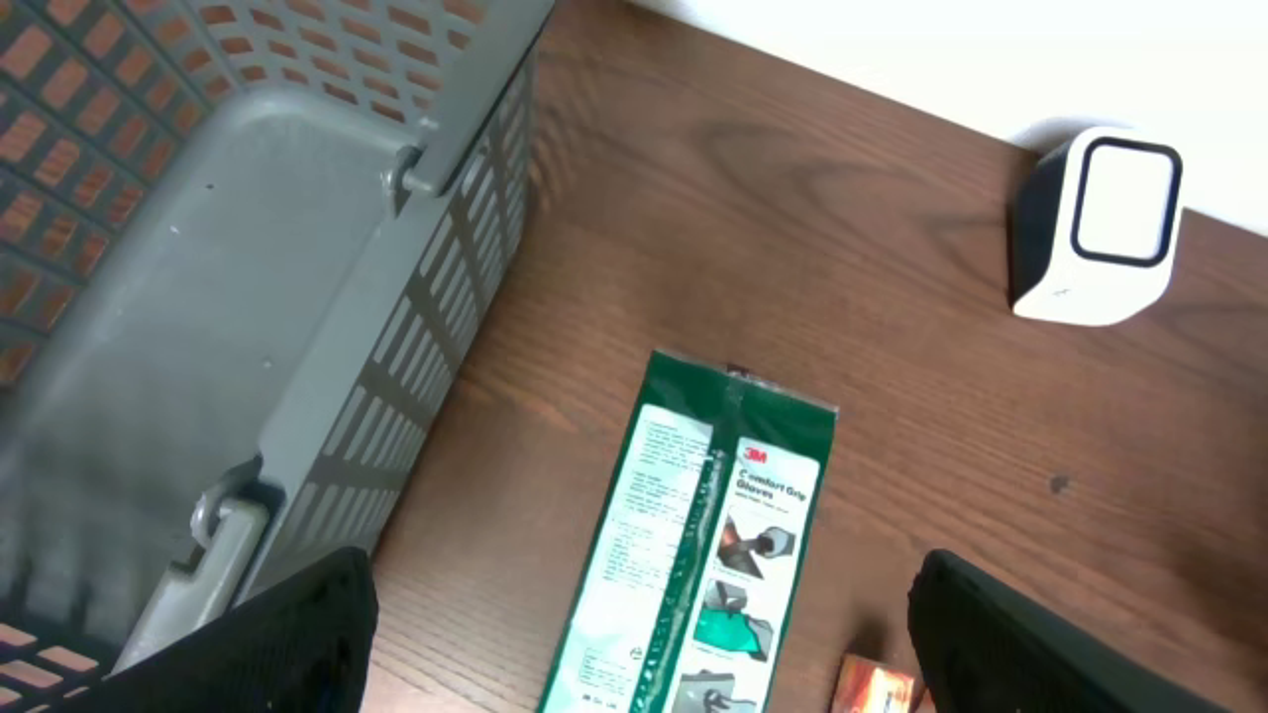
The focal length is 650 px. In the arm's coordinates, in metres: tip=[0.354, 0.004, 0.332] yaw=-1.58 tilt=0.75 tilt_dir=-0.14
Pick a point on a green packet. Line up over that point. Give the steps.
Green packet: pixel (676, 626)
Going straight down, the gripper lands at: (575, 552)
Offset right in the picture ≈ 0.065 m
Offset up in the picture ≈ -0.044 m
Picture right, in the arm's axes = (cos(yaw), sin(yaw)) = (cos(-1.58), sin(-1.58)) = (-0.009, -1.000)
Picture up, in the arm's axes = (-sin(yaw), cos(yaw)) = (1.000, -0.009)
Move = offset right * picture right + offset up * picture up = 0.065 * (-0.009, -1.000) + (-0.044) * (1.000, -0.009) = (-0.045, -0.065) m
New position = tip + move = (0.354, 0.004) + (-0.045, -0.065) = (0.309, -0.061) m
Distance to move = sqrt((-0.045)^2 + (-0.065)^2) = 0.079 m
Lined up before moving (within 0.02 m)? 0.079 >= 0.02, so no
